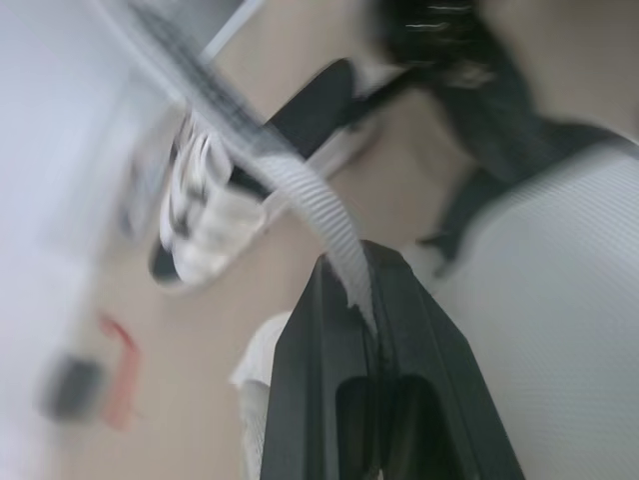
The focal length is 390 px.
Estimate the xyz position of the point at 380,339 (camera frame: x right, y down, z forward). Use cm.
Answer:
(0.9, 1.6, 6.4)

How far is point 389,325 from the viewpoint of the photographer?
0.064m

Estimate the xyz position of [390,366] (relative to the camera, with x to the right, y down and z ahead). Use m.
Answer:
(0.011, 0.020, 0.061)

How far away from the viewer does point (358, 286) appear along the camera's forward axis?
70 mm

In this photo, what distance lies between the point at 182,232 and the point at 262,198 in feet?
0.252

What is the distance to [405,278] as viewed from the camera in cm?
7.1

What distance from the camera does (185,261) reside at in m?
0.310

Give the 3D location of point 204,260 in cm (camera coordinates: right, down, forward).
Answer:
(-9.1, 1.6, 30.3)

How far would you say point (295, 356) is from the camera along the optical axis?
62 mm

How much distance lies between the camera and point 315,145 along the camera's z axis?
241 millimetres

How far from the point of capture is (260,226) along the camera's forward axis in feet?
0.956

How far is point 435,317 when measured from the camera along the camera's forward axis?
0.219 ft

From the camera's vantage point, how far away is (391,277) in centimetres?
7.1

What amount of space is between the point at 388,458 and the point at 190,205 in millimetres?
266
